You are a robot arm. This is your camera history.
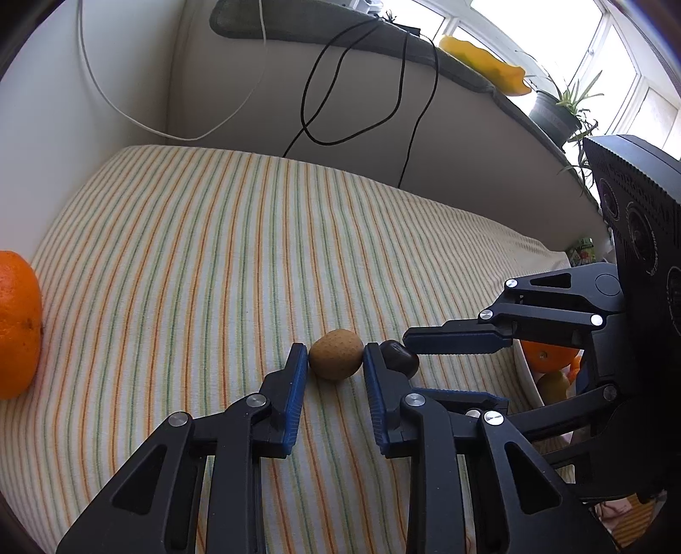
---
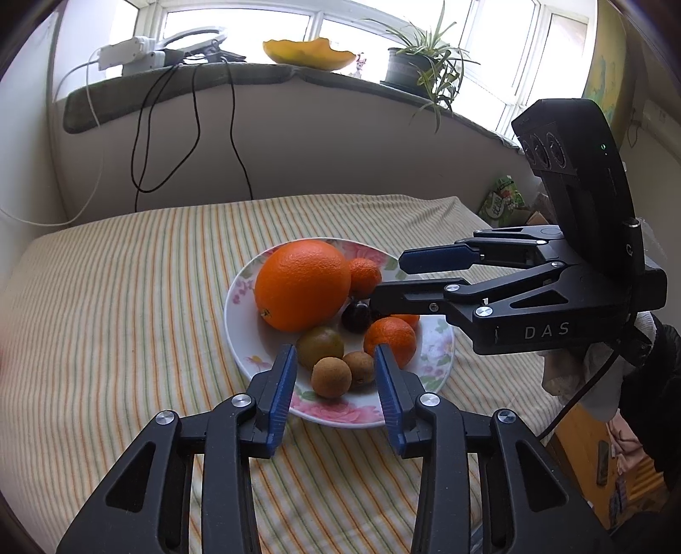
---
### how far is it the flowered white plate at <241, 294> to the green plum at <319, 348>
Around 2.9 inches.

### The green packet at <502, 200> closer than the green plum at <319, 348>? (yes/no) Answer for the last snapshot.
No.

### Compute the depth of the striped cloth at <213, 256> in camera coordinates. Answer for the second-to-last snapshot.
Around 5.7 inches.

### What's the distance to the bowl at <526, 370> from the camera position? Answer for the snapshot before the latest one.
Around 5.3 inches.

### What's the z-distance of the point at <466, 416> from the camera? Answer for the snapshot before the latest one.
Around 2.8 inches.

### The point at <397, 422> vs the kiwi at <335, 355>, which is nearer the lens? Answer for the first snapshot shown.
The point at <397, 422>.

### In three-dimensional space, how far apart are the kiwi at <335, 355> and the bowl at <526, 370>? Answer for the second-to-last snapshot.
Around 5.2 inches.

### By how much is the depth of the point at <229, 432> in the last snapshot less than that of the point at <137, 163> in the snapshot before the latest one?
4.1 inches.

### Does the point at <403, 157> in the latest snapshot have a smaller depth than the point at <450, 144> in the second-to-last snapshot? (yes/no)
No.

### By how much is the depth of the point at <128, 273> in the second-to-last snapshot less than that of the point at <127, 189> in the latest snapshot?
8.3 inches.

